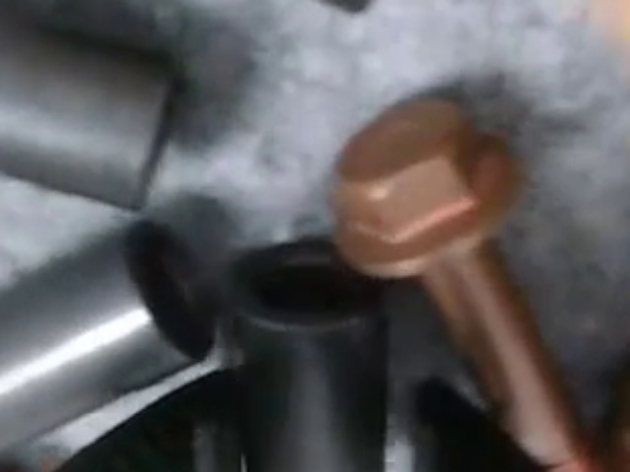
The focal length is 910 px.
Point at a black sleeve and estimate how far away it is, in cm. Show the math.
Position in the image: (312, 343)
Endpoints: (246, 399), (387, 382)
Size in the image = √((387 − 246)² + (399 − 382)²) = 142 px
Actual size ≈ 1.6 cm
Distance = focal length × actual size / size in the image = 910 × 1.6 / 142 = 10.3 cm
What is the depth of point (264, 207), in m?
0.107
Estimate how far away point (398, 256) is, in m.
0.091
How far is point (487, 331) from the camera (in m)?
0.103
